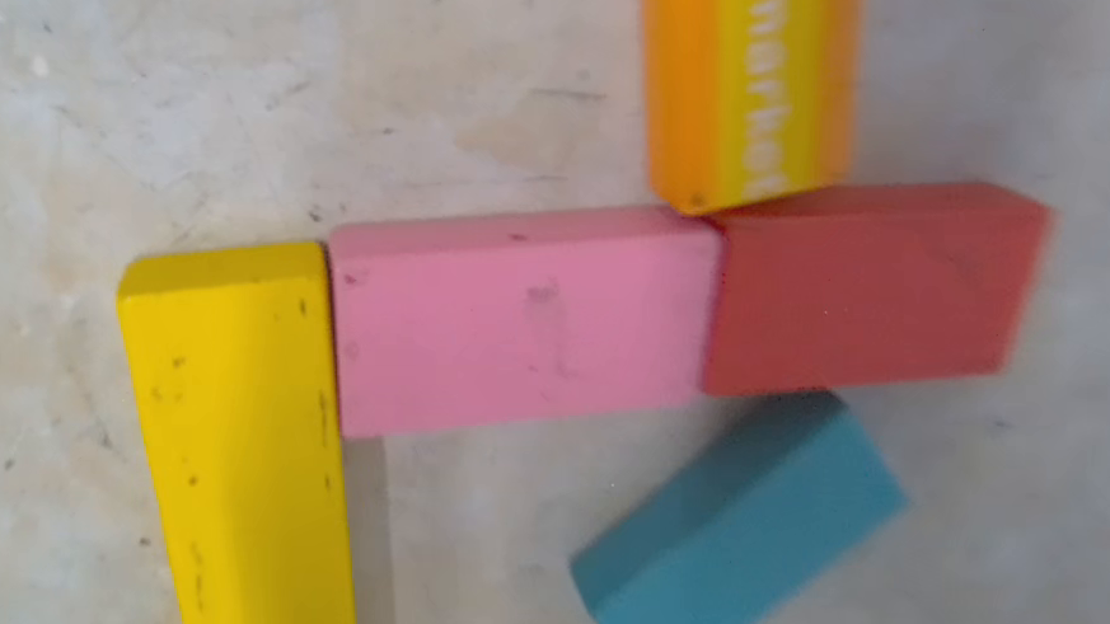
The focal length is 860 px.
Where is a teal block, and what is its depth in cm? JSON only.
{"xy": [738, 535], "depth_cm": 15.5}
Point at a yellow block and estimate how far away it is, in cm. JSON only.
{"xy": [249, 502], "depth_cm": 13.5}
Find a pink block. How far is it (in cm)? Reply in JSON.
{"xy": [521, 320], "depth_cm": 12.9}
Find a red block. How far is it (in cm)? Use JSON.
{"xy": [874, 291], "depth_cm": 13.8}
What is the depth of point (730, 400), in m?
0.161
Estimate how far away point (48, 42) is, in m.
0.115
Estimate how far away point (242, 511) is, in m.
0.135
